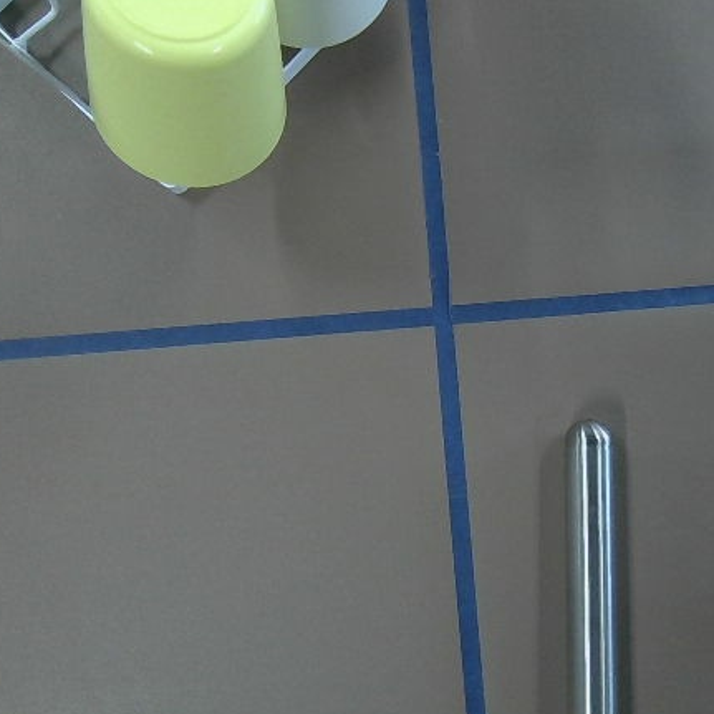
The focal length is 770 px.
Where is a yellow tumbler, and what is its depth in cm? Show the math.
Location: (181, 33)
Endpoints: (86, 70), (281, 55)
Size in pixels = sqrt((281 - 86)^2 + (70 - 55)^2) = 196 px
Actual size ≈ 6.5 cm
Distance = focal length * actual size / size in pixels = 770 * 6.5 / 196 = 25.5 cm
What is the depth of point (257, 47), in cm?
25.3
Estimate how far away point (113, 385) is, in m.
0.385
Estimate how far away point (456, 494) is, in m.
0.394
